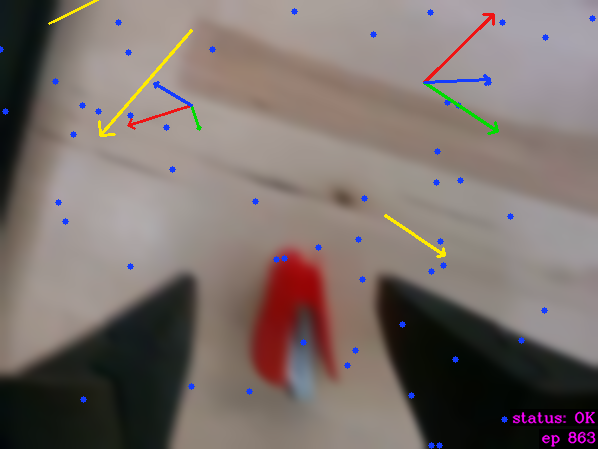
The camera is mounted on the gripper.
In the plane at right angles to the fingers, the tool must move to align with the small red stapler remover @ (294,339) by 5 millimetres to the right and 23 millimetres down.
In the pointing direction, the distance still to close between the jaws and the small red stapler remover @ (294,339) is 14 millimetres.
